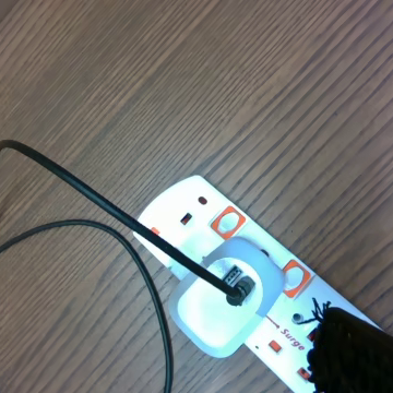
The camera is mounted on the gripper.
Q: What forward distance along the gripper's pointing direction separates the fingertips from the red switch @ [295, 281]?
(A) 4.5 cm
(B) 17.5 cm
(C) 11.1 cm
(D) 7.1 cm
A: (C)
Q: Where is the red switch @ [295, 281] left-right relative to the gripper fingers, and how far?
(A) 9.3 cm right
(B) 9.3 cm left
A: (A)
